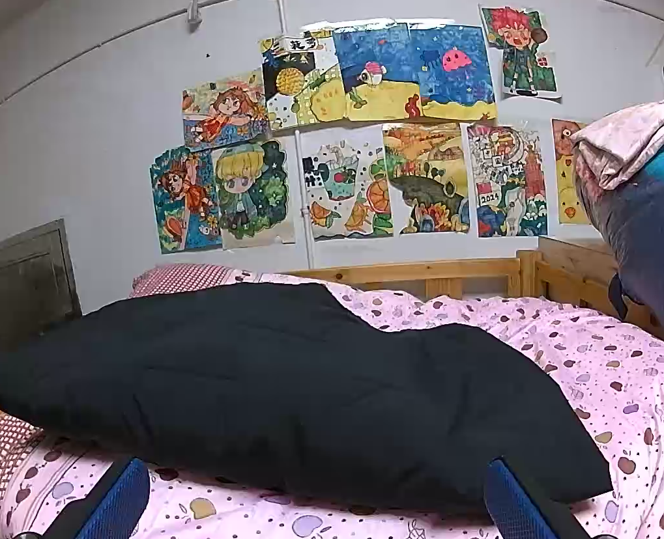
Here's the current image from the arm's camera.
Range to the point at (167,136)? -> around 1.31 metres
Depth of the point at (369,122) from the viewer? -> around 1.23 metres
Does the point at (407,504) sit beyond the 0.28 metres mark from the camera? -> no
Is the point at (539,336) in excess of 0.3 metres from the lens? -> yes
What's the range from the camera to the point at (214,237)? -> around 1.35 metres
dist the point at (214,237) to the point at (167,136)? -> around 0.42 metres
